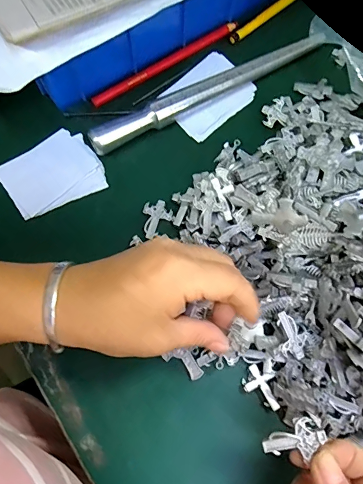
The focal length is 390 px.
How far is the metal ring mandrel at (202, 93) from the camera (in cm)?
35.2
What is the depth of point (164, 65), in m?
0.36
